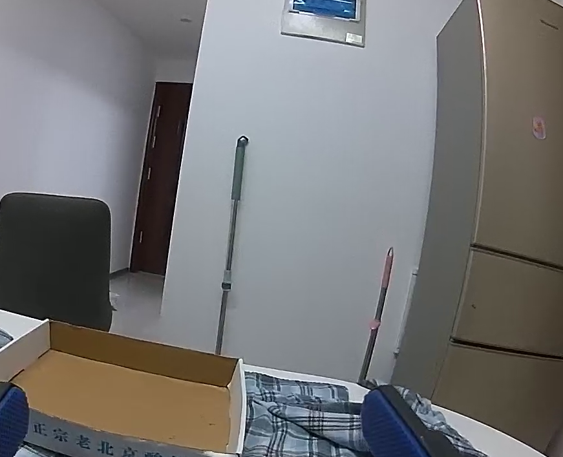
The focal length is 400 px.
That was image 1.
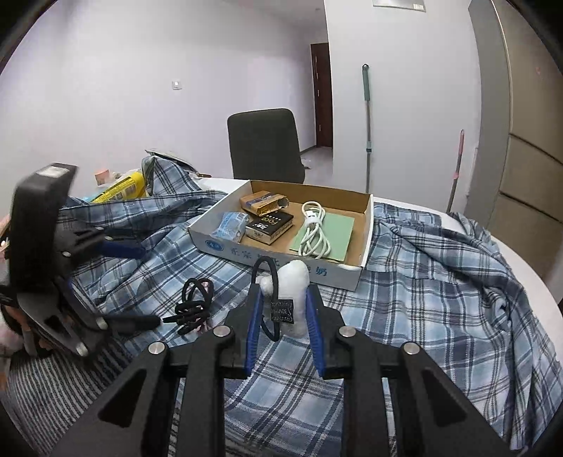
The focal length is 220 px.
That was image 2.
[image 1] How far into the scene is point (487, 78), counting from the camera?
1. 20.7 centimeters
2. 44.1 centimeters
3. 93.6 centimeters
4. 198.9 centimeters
3
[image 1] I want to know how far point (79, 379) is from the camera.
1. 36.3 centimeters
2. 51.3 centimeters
1
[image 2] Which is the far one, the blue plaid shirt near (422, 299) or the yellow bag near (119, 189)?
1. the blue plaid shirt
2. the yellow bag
2
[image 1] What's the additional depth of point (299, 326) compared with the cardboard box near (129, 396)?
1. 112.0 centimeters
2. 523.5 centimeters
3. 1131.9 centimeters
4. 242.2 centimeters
1
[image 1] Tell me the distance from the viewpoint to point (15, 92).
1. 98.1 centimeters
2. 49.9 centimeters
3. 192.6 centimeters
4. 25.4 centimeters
3
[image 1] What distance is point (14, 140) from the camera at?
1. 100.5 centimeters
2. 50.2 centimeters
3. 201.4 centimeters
3
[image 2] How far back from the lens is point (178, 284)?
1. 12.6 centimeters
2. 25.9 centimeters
2
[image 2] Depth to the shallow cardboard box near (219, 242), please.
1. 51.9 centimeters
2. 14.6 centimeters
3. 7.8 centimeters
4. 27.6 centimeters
4
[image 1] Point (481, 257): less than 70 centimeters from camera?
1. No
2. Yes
1
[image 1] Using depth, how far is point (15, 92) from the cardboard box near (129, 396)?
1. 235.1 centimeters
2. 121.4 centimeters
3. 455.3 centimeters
1
